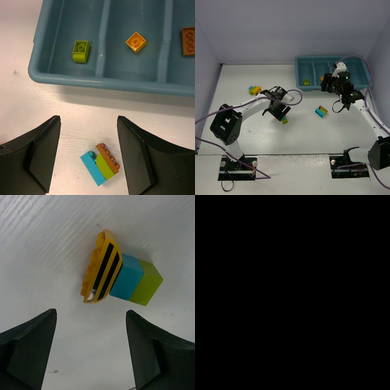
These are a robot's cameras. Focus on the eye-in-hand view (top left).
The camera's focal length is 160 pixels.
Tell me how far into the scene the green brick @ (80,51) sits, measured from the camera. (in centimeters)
37.6 centimeters.
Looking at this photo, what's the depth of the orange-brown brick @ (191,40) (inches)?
14.0 inches.
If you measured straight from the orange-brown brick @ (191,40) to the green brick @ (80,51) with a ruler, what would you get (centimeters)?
24.4 centimeters.
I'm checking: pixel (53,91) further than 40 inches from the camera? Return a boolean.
False
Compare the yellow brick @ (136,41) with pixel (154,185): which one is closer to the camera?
Pixel (154,185).
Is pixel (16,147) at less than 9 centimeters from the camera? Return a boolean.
True
